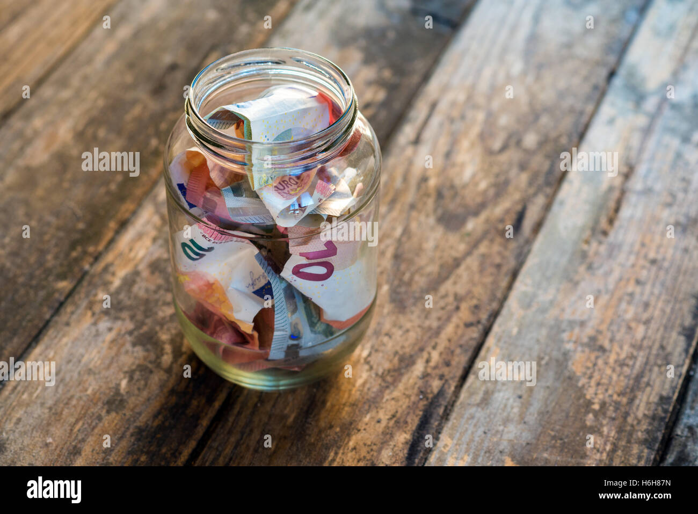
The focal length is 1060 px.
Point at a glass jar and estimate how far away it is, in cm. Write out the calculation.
Position in the image: (273, 218)
Edge pixels: (270, 48), (276, 389)
Apparent size = √((276 - 270)² + (389 - 48)²) = 341 px
Physical size ≈ 15.0 cm
Distance = focal length · physical size / apparent size = 1060 · 15.0 / 341 = 46.6 cm
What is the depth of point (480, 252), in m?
0.574
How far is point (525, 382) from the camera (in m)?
0.523
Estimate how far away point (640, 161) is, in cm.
62.3
